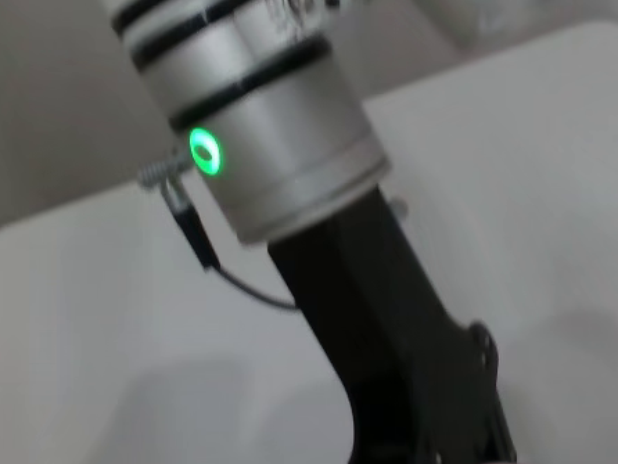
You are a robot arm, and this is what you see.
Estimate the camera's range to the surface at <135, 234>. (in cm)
Estimated at 66.1 centimeters.

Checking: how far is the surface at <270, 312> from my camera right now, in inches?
The surface at <270, 312> sits about 21.9 inches away.

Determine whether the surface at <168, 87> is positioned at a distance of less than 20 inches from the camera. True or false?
True

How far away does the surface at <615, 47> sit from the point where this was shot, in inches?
27.3 inches or so.

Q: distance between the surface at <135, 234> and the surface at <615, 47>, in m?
Close to 0.421 meters.

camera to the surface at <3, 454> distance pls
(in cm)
51.6 centimeters or so.

